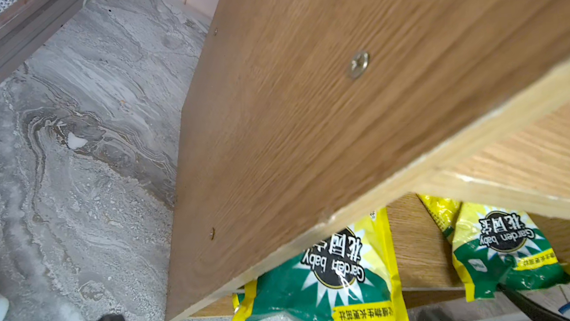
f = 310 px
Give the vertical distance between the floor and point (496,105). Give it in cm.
33.9

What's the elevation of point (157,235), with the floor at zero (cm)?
0.0

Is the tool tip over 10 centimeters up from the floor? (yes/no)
yes

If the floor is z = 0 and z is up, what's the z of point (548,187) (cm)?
31.6

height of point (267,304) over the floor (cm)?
17.8

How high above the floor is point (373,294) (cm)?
20.6

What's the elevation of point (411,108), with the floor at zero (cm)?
32.2

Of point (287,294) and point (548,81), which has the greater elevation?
point (548,81)

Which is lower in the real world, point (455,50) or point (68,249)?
point (68,249)

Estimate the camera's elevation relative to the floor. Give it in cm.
36.1

